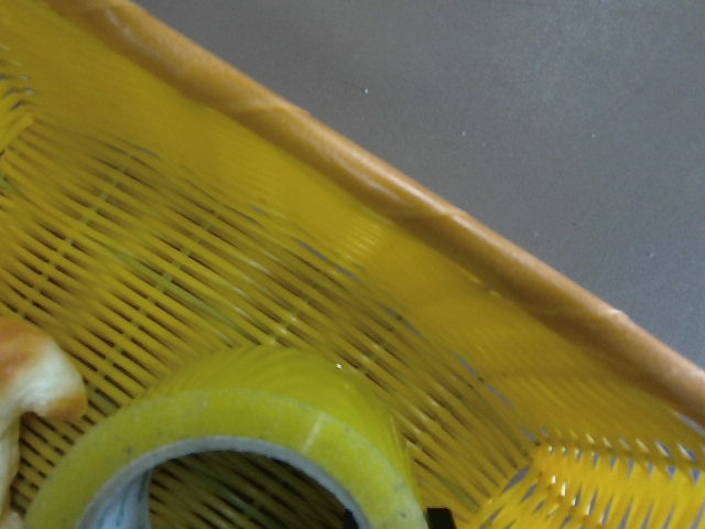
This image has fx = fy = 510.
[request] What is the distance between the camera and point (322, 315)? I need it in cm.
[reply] 17.6 cm.
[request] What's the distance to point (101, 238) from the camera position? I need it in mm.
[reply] 178 mm.
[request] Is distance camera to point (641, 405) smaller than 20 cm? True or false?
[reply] True.
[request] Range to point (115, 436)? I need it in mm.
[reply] 105 mm.
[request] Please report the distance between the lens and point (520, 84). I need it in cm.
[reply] 18.2 cm.
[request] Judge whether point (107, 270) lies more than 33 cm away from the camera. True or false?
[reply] False.
